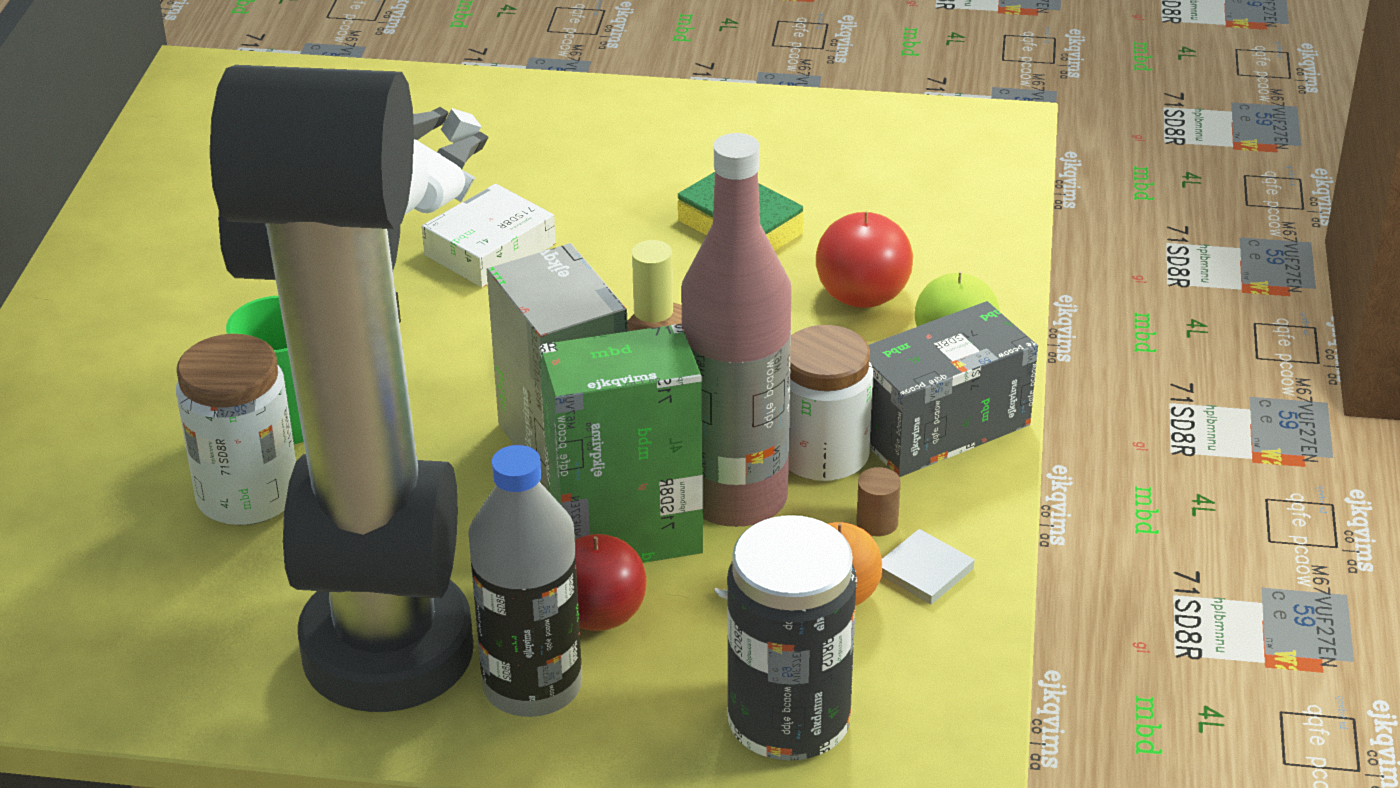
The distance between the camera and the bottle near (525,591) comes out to 153 cm.
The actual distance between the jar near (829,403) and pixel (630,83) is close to 60 cm.
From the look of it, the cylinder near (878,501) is 172 cm from the camera.
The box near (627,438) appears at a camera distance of 164 cm.
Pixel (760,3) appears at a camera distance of 357 cm.
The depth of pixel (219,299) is 197 cm.
